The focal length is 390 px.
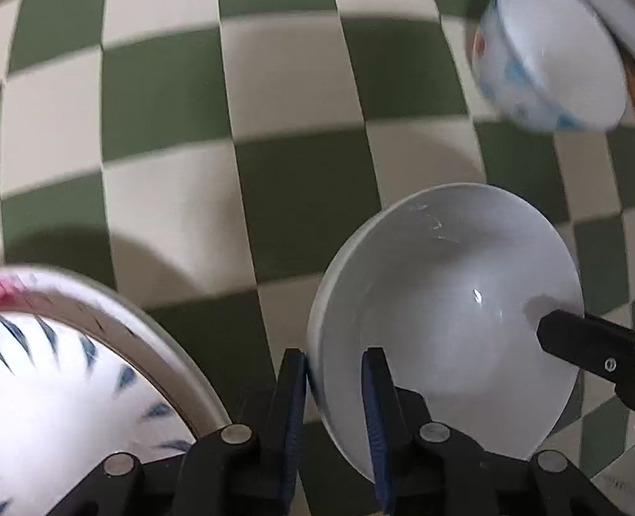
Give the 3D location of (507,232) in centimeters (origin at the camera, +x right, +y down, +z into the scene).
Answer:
(7.8, -1.1, 14.7)

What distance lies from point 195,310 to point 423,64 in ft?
0.687

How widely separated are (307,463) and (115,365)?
0.126 m

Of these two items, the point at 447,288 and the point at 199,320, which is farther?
the point at 199,320

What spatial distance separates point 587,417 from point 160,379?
33.3cm

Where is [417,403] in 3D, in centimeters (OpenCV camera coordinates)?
(2.5, 3.7, 9.0)

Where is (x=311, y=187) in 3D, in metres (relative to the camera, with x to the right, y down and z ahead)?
(-0.004, -0.039, 0.214)

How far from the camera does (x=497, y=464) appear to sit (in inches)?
2.71

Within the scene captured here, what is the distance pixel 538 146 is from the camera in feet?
0.805

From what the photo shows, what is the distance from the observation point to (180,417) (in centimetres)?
16.2

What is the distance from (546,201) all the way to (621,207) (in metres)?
0.104

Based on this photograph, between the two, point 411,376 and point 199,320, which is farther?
point 199,320

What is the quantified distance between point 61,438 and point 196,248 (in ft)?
0.460

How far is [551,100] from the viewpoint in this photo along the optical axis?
0.174 meters

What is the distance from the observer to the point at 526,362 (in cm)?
15.1

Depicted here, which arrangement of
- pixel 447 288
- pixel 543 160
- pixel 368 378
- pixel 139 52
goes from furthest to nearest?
1. pixel 543 160
2. pixel 139 52
3. pixel 447 288
4. pixel 368 378

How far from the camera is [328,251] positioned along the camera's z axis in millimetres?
216

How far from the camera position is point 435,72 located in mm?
230

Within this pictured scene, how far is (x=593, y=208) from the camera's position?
0.843 feet

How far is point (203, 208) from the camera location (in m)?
0.203

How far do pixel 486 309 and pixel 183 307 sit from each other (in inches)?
6.10

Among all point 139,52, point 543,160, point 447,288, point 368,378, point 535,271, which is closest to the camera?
point 368,378

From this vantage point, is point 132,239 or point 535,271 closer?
point 535,271
